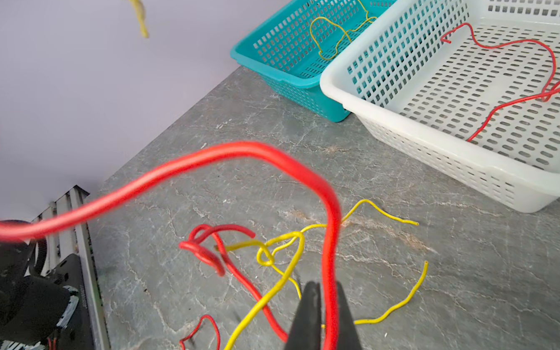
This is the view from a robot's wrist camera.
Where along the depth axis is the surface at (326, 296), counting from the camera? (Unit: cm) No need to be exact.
The surface at (326, 296) sits 8 cm from the camera.
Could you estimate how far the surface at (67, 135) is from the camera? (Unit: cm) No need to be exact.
The surface at (67, 135) is at a depth of 63 cm.
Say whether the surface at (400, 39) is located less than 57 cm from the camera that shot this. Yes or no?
yes
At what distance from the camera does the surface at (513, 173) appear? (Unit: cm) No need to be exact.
The surface at (513, 173) is at a depth of 16 cm.
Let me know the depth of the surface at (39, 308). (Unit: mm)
The surface at (39, 308) appears at a camera distance of 404 mm.
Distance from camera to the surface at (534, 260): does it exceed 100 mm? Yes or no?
yes
